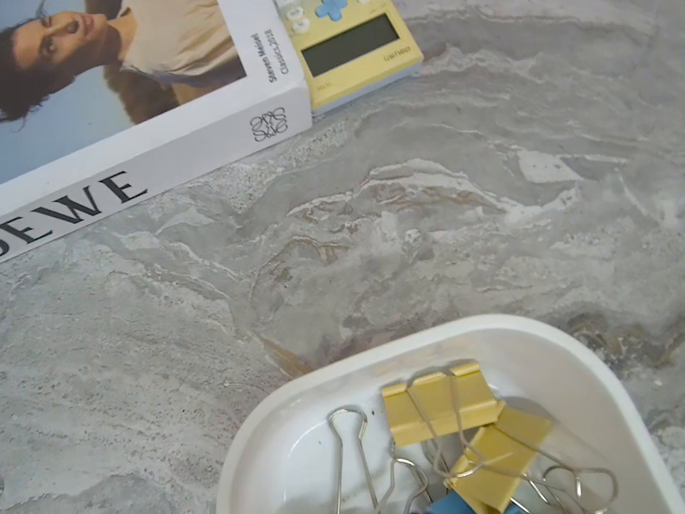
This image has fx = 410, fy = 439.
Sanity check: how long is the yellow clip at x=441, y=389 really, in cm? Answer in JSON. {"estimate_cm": 4.9}
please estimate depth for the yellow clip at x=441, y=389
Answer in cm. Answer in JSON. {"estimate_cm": 19.9}
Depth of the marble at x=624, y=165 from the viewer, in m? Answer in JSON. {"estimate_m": 0.235}
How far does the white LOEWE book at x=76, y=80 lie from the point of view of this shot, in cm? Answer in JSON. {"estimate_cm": 24.1}
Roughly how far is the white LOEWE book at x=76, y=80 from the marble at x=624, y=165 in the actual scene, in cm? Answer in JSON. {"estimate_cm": 32.1}
